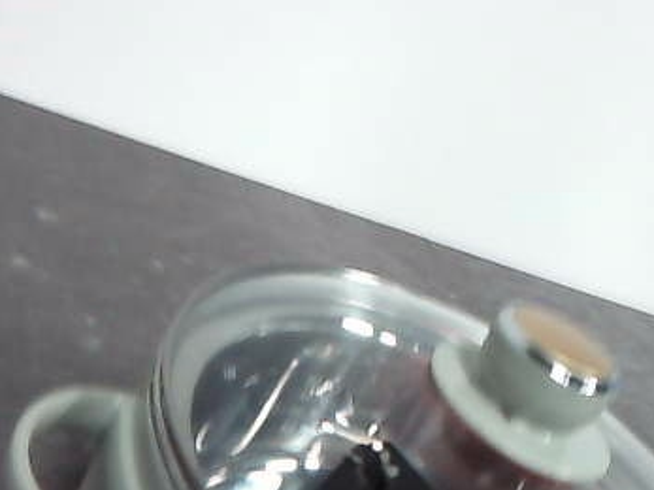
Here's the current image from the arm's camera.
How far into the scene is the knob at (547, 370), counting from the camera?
26.1 cm
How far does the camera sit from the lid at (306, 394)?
36.5 cm
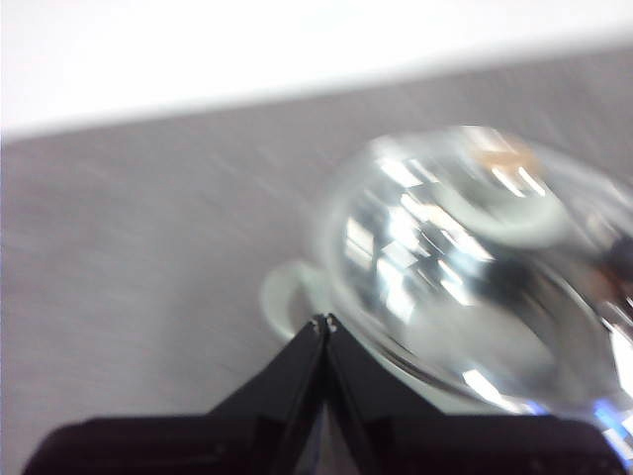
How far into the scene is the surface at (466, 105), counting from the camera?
74.1 cm
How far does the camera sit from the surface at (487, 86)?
79.0 cm
